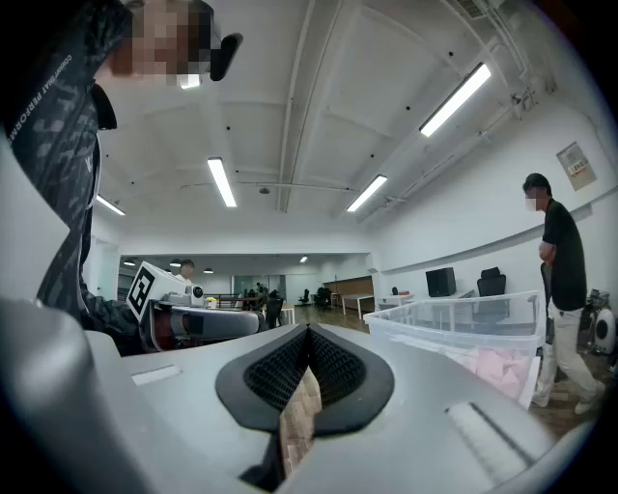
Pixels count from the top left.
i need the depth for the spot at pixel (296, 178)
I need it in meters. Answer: 2.788 meters.
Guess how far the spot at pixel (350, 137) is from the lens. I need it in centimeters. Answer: 201.7 centimeters.
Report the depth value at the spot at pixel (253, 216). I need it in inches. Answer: 149.5 inches.
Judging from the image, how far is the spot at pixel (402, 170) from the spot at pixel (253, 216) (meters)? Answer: 3.766 meters.
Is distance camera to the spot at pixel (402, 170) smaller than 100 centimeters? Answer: No.
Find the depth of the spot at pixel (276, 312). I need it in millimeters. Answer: 2524 millimeters.
